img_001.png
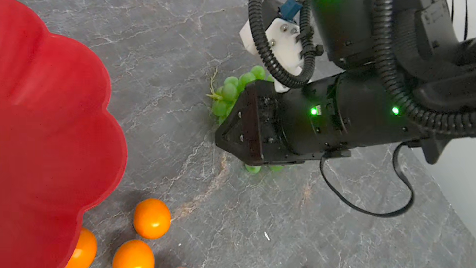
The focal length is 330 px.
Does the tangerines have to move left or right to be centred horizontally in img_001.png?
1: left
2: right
2
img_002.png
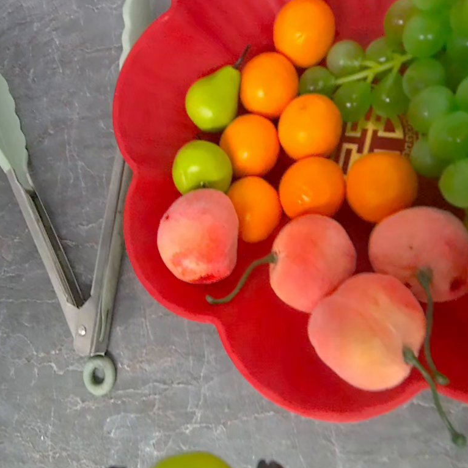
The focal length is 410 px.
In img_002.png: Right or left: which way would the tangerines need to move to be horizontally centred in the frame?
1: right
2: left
2
